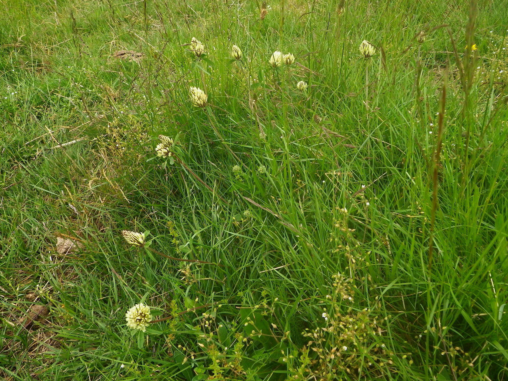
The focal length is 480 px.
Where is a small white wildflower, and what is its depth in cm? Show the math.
Position in the image: (139, 317)
Endpoints: (133, 329), (143, 304)
Size in the image = sqrt((143 - 133)^2 + (329 - 304)^2) = 27 px
Actual size: about 3.9 cm
Distance from the camera = focal length * actual size / size in the image = 480 * 3.9 / 27 = 69.3 cm
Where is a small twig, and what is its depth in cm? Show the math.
Position in the image: (68, 143)
Endpoints: (51, 147), (86, 138)
Size in the image = sqrt((86 - 51)^2 + (147 - 138)^2) = 36 px
Actual size: about 8.4 cm
Distance from the camera = focal length * actual size / size in the image = 480 * 8.4 / 36 = 112.0 cm
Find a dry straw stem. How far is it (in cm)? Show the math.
Position in the image: (436, 166)
Endpoints: (429, 276), (446, 67)
Size in the image = sqrt((446 - 429)^2 + (276 - 67)^2) = 210 px
Actual size: about 22.9 cm
Distance from the camera = focal length * actual size / size in the image = 480 * 22.9 / 210 = 52.3 cm
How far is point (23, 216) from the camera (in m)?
0.99
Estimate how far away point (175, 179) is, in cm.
97.6
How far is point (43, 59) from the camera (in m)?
1.44
